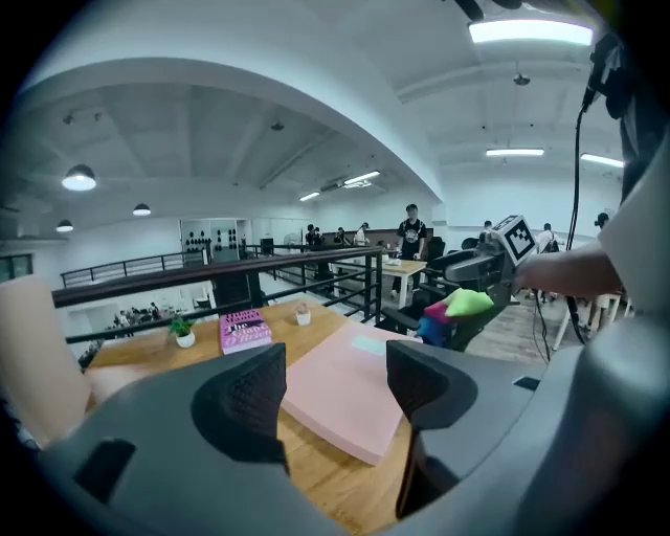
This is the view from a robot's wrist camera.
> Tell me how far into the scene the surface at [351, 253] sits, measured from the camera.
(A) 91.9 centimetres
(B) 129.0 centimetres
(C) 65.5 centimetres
(B)
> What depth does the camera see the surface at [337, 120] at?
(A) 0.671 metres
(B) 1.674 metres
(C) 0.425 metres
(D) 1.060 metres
(D)
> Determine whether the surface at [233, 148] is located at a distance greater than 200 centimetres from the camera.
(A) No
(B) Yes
(B)
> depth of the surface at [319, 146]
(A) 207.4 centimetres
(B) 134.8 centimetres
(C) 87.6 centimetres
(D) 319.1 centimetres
(D)
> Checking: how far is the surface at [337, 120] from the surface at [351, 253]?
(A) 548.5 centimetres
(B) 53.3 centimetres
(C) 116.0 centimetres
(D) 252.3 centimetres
(C)
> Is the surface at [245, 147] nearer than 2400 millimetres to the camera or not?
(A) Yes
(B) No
(B)
